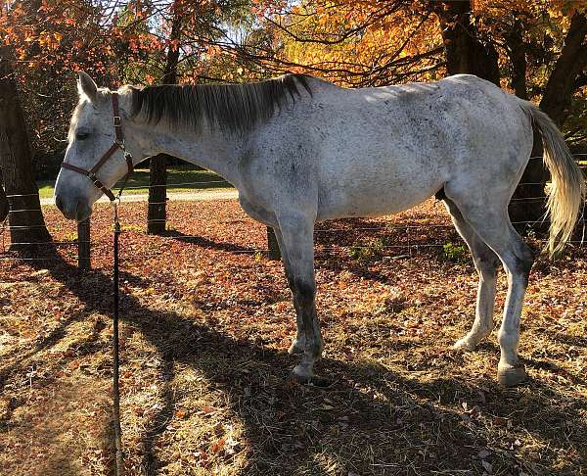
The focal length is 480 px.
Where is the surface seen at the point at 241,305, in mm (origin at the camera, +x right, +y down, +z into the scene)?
(-645, 825, 5973)

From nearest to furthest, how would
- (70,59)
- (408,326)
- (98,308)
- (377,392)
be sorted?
(377,392)
(408,326)
(98,308)
(70,59)

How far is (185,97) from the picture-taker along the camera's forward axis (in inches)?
153

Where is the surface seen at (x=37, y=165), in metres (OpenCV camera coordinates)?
(-14.67, -4.18, 27.81)

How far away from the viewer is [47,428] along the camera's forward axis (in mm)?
3619

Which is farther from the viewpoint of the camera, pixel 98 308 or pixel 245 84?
pixel 98 308

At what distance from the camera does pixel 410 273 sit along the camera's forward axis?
22.9 ft

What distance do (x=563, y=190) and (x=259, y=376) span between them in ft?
10.1

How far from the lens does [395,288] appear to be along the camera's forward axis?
250 inches

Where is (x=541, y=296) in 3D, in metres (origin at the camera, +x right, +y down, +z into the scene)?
(2.90, 0.68, 5.66)

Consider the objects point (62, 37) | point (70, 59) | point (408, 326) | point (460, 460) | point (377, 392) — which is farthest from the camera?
point (70, 59)

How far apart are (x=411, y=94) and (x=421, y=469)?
9.08 feet

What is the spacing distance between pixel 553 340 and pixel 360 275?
3.06 meters

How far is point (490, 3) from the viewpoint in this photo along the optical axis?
20.7 feet

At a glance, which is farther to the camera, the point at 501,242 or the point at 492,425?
the point at 501,242

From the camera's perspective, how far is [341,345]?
463cm

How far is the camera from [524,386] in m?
3.73

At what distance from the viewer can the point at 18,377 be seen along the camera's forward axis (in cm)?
437

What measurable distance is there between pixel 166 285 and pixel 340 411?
4034 millimetres

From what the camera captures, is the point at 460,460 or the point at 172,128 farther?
the point at 172,128

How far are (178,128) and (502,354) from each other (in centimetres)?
317

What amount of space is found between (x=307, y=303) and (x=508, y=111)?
2256 mm

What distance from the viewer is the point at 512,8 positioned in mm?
6430
